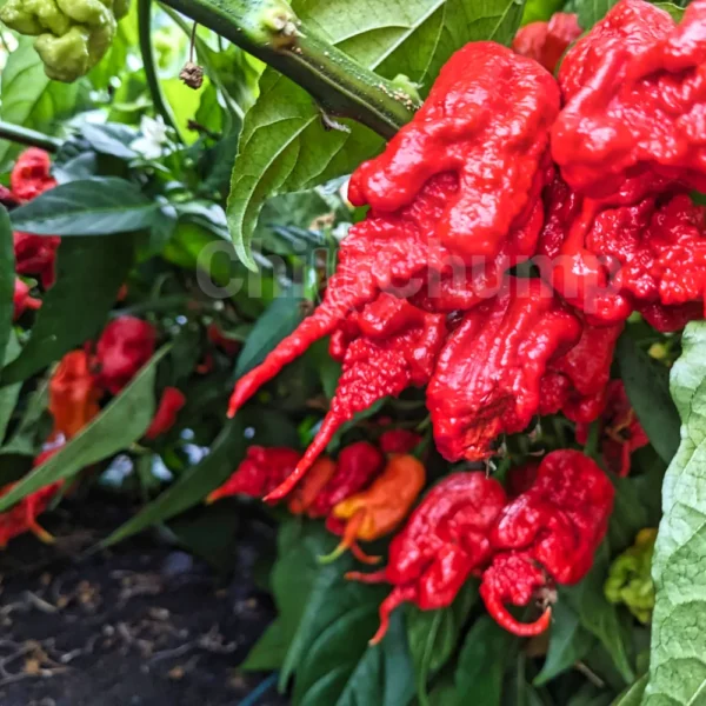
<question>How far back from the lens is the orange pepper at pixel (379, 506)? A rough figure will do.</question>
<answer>Approx. 36 centimeters.</answer>
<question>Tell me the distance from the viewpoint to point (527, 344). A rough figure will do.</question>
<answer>Approx. 22 centimeters.</answer>
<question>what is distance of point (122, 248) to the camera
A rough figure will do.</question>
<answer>Approx. 37 centimeters.</answer>
